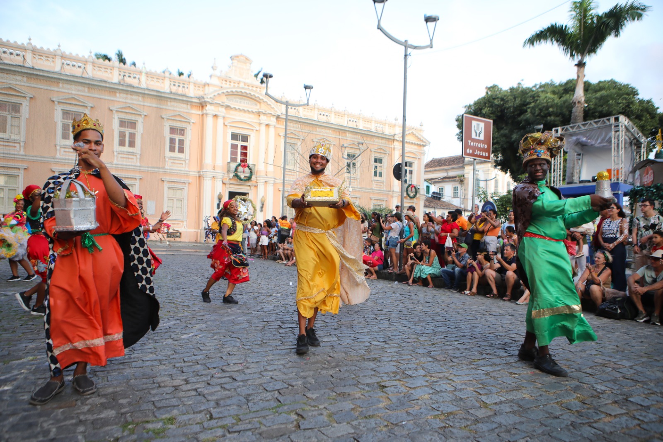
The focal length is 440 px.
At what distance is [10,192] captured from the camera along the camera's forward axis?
24.0 meters

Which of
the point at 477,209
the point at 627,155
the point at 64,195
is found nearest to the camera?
the point at 64,195

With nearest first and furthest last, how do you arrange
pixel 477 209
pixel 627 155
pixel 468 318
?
pixel 468 318
pixel 477 209
pixel 627 155

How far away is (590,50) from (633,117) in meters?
6.29

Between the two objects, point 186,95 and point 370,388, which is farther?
point 186,95

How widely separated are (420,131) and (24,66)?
26.7 meters

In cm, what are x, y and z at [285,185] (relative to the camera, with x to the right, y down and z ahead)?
(-322, -249, 3089)

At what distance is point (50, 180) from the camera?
3.28m

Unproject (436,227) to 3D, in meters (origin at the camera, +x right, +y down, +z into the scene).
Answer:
(2.78, 0.17, 11.58)

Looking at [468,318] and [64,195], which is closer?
[64,195]

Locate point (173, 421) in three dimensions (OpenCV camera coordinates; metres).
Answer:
(-0.99, 1.26, 2.77)

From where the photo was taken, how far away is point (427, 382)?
3574 mm

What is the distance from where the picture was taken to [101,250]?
3.26m

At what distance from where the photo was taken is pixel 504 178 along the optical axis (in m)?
56.8

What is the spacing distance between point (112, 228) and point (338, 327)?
10.1 feet

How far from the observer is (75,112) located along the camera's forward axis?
25078 mm

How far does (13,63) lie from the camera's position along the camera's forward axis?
2348 centimetres

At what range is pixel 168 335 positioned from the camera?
4934mm

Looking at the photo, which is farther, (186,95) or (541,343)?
(186,95)

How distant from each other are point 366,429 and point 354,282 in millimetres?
2625

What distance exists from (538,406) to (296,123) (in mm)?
29295

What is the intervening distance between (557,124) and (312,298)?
25.5 m

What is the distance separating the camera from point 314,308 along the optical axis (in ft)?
15.1
